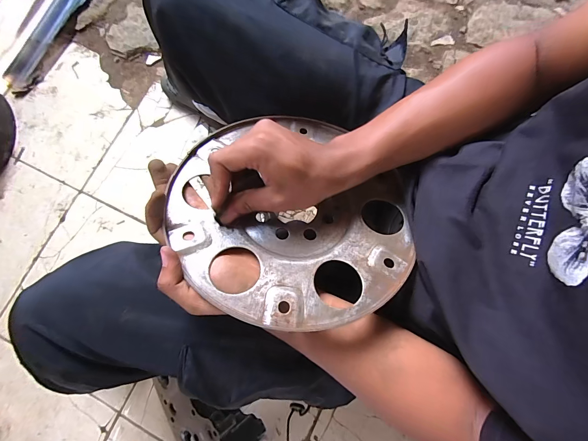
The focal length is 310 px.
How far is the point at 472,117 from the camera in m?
0.324

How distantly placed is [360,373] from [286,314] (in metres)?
0.095

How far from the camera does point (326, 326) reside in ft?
0.888

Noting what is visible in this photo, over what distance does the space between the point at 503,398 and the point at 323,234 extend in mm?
200

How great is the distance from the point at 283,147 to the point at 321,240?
10.6cm

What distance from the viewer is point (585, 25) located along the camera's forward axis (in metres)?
0.272

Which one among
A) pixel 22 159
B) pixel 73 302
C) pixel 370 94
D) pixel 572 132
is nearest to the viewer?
pixel 572 132

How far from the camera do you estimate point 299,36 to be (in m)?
0.363

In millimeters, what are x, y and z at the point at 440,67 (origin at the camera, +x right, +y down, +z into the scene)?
(419, -437, 889)

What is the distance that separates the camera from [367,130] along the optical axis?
32.2cm

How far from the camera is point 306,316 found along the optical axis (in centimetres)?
27.6

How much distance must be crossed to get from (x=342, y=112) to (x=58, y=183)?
84.2cm

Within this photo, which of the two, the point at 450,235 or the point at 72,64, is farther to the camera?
the point at 72,64

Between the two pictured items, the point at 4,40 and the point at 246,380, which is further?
the point at 4,40

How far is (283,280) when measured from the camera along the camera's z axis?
292mm

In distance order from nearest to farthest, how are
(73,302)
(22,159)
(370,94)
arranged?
(73,302), (370,94), (22,159)

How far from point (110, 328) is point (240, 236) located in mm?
150

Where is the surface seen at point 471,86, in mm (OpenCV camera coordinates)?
(178, -134, 312)

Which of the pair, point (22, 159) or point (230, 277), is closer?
point (230, 277)

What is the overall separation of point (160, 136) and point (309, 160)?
0.725 m

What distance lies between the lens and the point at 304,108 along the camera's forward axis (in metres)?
0.402

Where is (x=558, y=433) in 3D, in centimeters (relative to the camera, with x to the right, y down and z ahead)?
(17.2, 13.9, 20.2)

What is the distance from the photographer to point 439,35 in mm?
899
